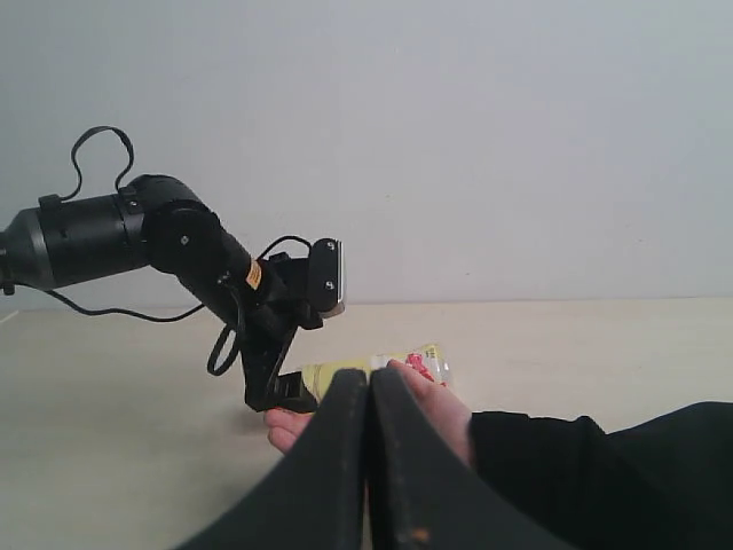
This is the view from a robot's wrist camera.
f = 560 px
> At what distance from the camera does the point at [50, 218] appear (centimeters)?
39.2
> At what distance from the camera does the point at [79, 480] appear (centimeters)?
59.0
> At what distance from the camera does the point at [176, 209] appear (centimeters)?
40.9
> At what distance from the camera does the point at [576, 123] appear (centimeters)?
65.9
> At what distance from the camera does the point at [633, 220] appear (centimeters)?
69.9
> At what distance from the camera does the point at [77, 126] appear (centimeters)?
80.6
